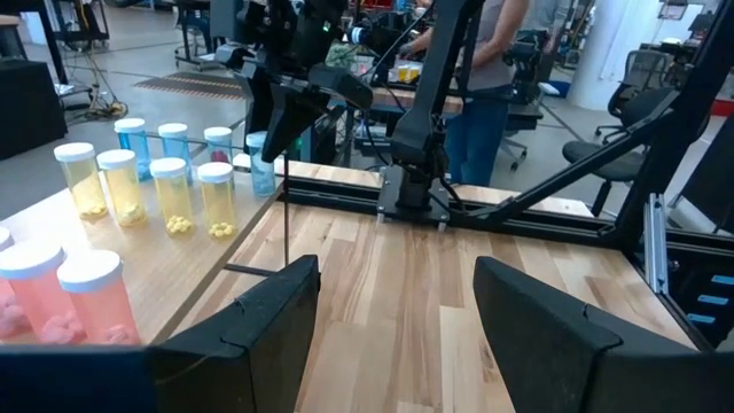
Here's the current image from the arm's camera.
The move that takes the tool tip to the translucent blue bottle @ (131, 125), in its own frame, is 250 millimeters left, 8 millimeters up and 278 millimeters forward.
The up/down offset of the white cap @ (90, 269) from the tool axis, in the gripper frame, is 35 millimeters down.
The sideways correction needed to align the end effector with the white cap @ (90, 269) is 150 millimeters left.
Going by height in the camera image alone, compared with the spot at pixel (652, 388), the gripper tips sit higher.
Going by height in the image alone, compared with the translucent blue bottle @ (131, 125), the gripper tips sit lower.
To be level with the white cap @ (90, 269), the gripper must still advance 66 millimeters.
